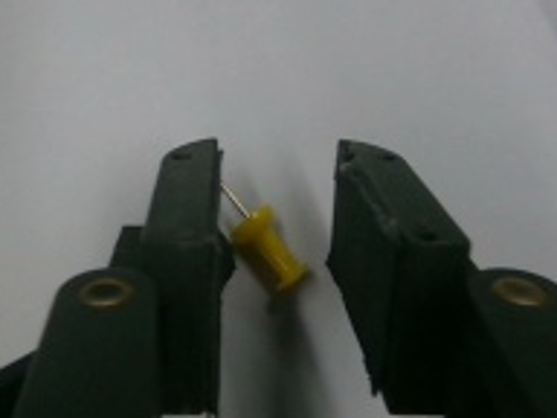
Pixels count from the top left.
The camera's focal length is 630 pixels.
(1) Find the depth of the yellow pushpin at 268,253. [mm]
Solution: 107 millimetres
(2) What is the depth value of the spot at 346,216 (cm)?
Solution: 9.0 centimetres
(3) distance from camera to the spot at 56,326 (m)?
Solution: 0.063 metres
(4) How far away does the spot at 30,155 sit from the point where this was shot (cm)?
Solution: 11.7 centimetres
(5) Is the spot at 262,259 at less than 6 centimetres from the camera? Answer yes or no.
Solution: No
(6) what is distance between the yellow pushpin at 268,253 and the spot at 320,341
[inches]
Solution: 0.7 inches
